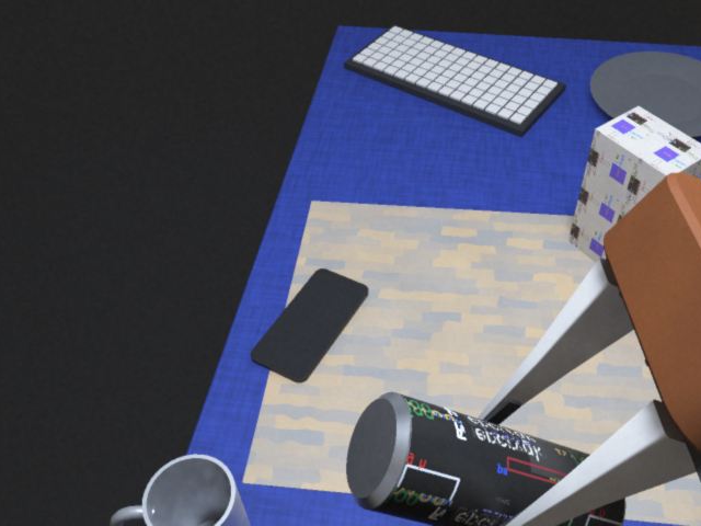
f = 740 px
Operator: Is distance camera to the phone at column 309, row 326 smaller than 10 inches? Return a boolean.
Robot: False
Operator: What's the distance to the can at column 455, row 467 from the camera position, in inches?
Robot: 12.6
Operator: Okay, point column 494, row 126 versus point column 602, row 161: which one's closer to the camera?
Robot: point column 602, row 161
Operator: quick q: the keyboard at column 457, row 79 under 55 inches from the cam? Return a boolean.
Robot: True
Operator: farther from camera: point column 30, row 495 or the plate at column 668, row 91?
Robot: point column 30, row 495
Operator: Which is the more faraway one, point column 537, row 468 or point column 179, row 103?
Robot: point column 179, row 103
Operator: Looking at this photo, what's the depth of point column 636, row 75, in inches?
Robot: 42.0
